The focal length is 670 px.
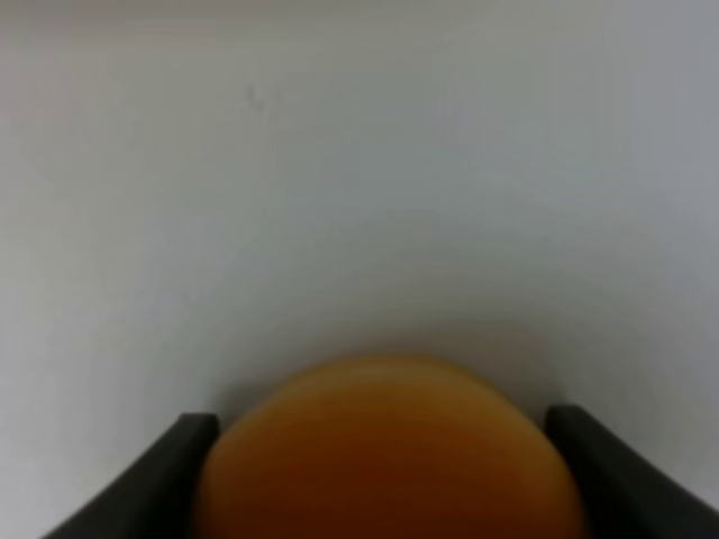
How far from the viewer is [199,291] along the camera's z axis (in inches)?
5.12

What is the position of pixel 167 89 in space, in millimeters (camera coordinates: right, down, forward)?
(-35, -34, 126)

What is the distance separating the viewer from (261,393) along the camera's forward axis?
13.3cm

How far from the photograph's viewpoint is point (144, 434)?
13.4 cm

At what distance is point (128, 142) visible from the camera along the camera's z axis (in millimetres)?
127

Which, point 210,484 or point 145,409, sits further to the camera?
point 145,409

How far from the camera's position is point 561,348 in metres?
0.13

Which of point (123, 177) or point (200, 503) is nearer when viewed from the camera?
point (200, 503)

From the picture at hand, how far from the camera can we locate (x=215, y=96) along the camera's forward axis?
0.13 m

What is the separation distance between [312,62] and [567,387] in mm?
78

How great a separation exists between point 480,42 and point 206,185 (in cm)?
5.7

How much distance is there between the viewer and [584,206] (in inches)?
4.95

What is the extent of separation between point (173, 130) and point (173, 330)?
3.8cm

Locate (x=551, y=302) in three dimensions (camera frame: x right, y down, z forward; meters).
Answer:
(0.036, 0.005, 0.128)

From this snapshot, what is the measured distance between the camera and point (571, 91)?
12.3 cm

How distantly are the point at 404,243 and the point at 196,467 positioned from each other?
5.4 centimetres

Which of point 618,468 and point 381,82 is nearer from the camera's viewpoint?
point 618,468
